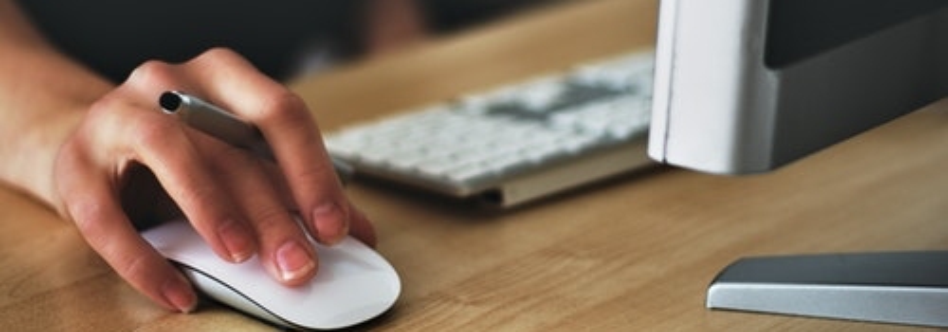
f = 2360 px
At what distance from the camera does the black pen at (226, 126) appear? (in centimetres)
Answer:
Approx. 104.9 centimetres
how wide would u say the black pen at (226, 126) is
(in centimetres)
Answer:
Approx. 1.2 centimetres
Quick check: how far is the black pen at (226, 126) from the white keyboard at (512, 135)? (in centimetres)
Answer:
Approx. 23.7 centimetres
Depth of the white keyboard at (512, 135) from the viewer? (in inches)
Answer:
Approx. 49.1 inches
